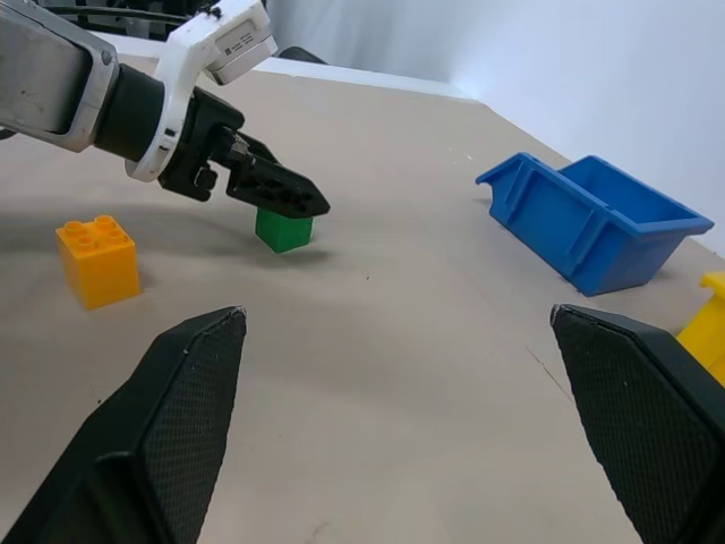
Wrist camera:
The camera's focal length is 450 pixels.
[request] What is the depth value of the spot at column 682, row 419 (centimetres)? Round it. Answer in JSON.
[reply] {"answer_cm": 6}
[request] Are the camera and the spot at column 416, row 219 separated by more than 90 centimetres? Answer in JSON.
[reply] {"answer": false}
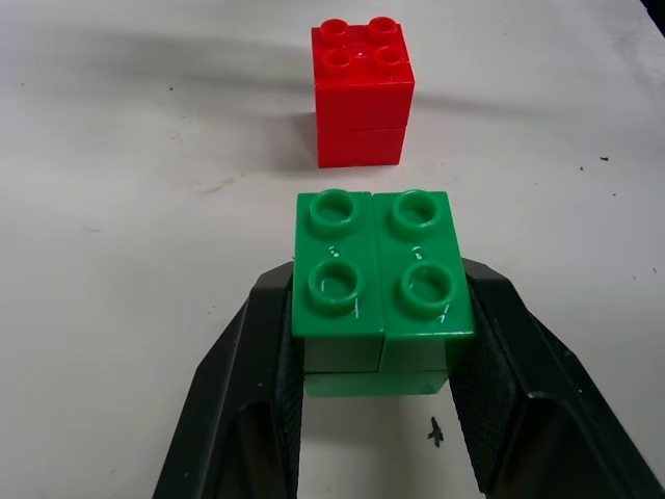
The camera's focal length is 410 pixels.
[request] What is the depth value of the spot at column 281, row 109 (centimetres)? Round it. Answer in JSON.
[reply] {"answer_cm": 17}
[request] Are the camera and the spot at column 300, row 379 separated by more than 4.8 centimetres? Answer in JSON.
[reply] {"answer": true}
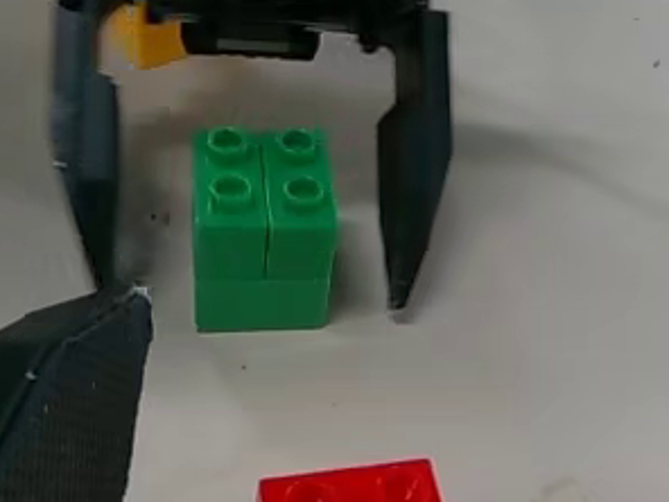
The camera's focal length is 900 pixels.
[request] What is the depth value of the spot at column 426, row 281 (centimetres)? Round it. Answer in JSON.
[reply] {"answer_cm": 24}
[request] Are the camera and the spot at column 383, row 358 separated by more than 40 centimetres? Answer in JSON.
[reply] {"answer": false}
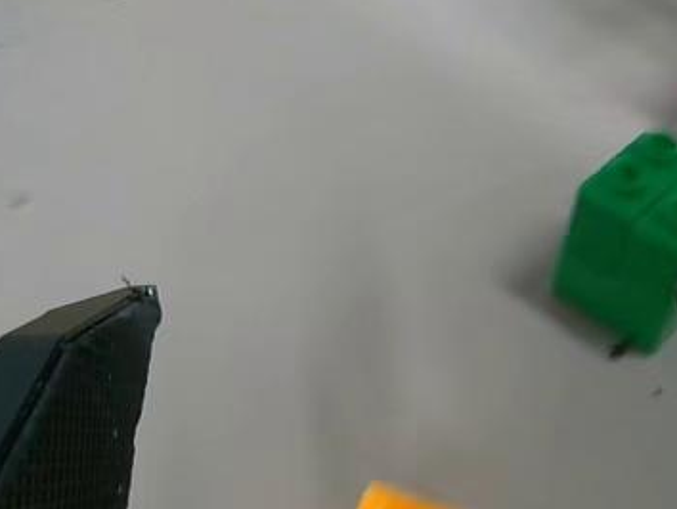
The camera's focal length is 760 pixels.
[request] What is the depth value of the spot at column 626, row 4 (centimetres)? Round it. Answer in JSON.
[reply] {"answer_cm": 29}
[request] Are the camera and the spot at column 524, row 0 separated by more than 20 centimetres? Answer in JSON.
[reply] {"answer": true}
